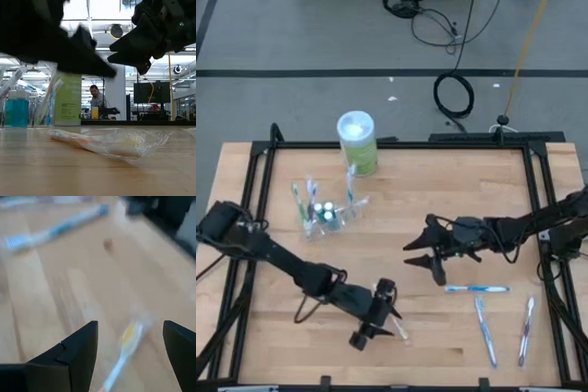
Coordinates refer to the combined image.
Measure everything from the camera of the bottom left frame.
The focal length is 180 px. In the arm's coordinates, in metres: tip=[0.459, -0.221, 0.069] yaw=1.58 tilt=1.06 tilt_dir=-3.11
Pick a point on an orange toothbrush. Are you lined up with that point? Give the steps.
Orange toothbrush: pixel (122, 351)
Where the gripper would land if lowered straight down: (128, 365)
Offset right in the picture ~ -0.006 m
Offset up in the picture ~ 0.013 m
Picture right, in the arm's axes = (cos(yaw), sin(yaw)) = (cos(1.58), sin(1.58)) = (-0.009, 1.000)
Picture up, in the arm's axes = (-sin(yaw), cos(yaw)) = (-1.000, -0.009)
Move = offset right * picture right + offset up * picture up = -0.006 * (-0.009, 1.000) + 0.013 * (-1.000, -0.009) = (-0.013, -0.006) m
New position = tip + move = (0.459, -0.221) + (-0.013, -0.006) = (0.446, -0.227) m
Distance to move = sqrt((-0.013)**2 + (-0.006)**2) = 0.014 m
Lined up (within 0.02 m)? 0.014 < 0.02, so yes
